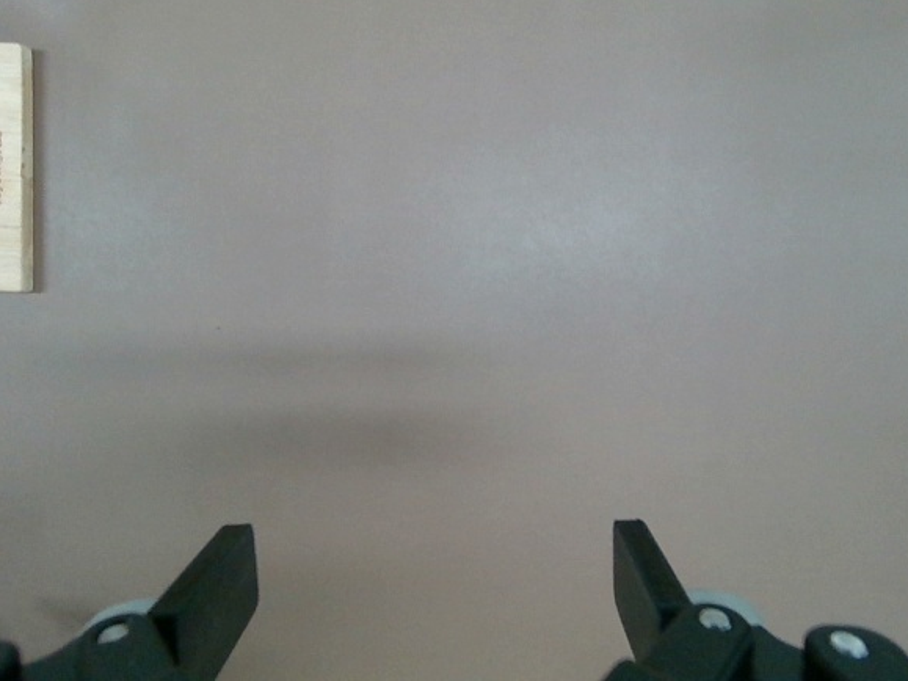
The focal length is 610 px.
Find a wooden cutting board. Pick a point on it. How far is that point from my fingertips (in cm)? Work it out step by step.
Where the fingertips would meet: pixel (437, 527), depth ≈ 16.4 cm
Wooden cutting board: pixel (0, 65), depth ≈ 57.8 cm
Forward = object depth - fingertip depth = 57.8 - 16.4 = 41.4 cm
Right of the fingertips ≈ -44.7 cm
Down from the fingertips ≈ -29.2 cm
Total distance = sqrt(forward^2 + right^2 + down^2) = sqrt(41.4^2 + (-44.7)^2 + (-29.2)^2) = 67.6 cm
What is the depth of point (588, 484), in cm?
62.5
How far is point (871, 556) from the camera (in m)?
0.632
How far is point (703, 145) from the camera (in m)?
0.604
